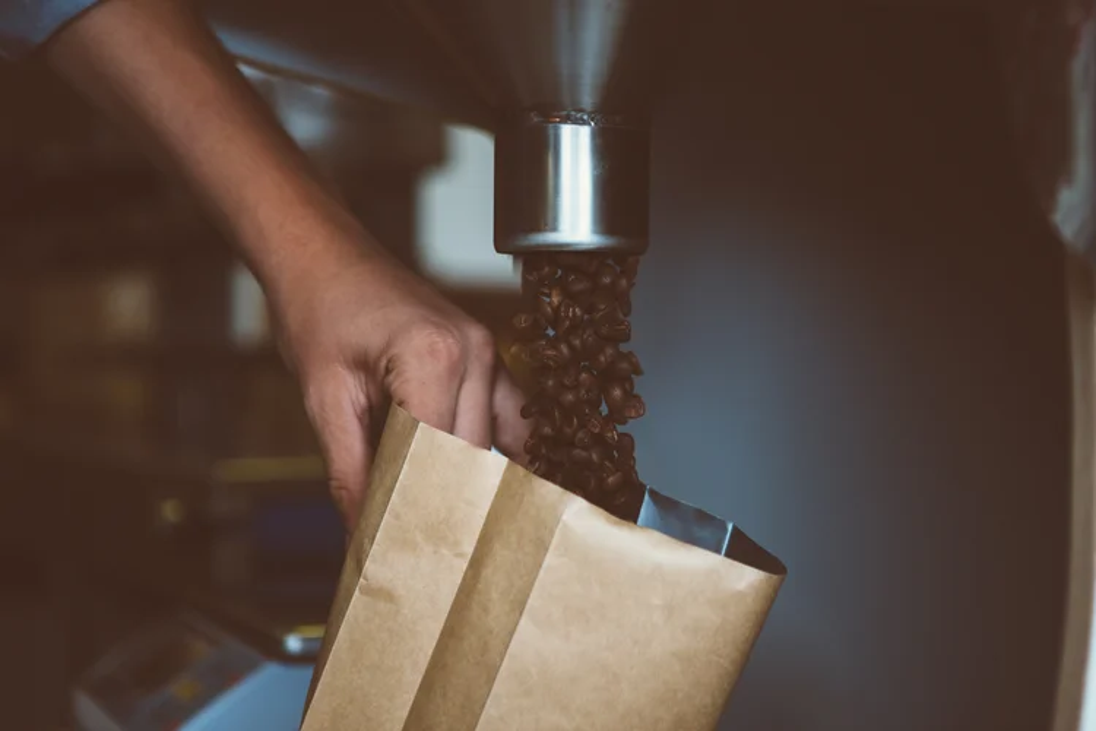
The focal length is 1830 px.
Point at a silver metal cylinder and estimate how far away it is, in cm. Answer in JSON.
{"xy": [572, 184], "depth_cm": 77.2}
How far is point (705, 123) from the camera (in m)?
0.980
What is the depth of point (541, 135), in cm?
77.6
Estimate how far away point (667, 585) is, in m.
0.695
